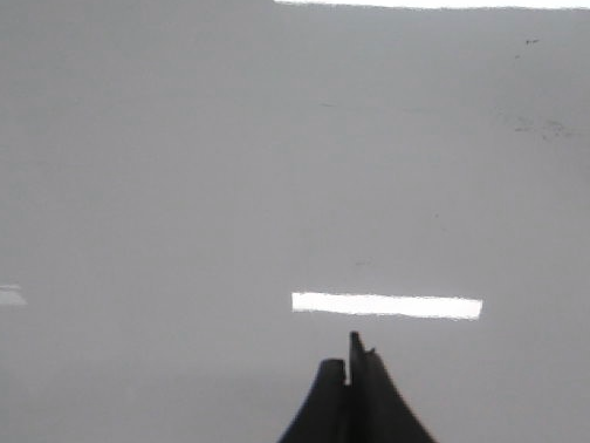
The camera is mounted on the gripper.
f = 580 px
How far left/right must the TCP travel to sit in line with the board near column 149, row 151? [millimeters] Left 122 mm
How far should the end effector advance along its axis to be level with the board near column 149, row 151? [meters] 0.248 m
